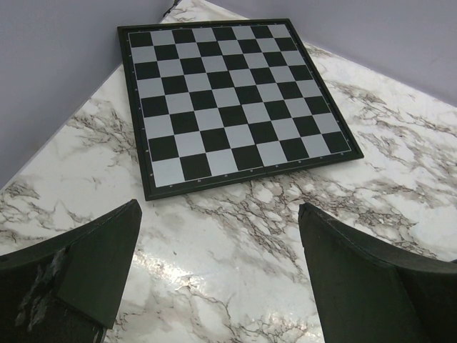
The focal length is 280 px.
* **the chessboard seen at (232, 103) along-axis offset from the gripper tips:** 27.0 centimetres
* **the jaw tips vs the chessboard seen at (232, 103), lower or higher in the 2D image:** lower
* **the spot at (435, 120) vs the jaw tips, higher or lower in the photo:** higher
